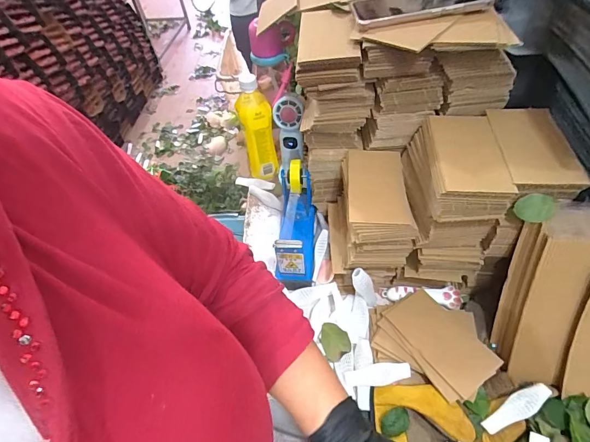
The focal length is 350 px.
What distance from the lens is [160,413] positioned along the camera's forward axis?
16.9cm

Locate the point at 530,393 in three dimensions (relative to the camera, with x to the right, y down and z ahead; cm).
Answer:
(28.5, 20.8, 42.2)

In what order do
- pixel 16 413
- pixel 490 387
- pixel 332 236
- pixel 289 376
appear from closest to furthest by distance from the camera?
pixel 16 413
pixel 289 376
pixel 490 387
pixel 332 236

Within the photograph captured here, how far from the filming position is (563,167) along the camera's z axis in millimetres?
400

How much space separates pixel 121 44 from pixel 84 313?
106.88 inches

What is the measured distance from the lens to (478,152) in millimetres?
430

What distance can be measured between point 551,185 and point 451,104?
168 millimetres

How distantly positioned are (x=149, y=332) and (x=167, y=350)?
14 mm

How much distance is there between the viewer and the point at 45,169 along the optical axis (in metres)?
0.178

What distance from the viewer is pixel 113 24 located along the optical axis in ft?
7.511

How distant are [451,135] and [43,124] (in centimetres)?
44.4

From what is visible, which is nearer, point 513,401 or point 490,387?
point 513,401

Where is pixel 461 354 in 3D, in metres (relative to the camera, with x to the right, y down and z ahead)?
(0.227, 0.182, 0.476)

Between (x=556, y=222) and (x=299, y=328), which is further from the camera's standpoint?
(x=556, y=222)

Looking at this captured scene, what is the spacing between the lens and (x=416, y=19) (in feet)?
1.443

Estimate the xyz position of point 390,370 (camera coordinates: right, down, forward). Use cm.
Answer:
(13.0, 20.4, 47.7)

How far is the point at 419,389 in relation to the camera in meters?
0.461

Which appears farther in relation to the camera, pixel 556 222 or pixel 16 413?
pixel 556 222

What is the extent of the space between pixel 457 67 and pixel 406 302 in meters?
0.333

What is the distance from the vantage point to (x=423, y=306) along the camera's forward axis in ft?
1.742

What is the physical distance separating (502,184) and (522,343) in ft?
0.728

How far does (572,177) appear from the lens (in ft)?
1.275

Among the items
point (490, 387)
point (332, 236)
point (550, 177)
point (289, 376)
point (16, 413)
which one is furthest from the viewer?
point (332, 236)
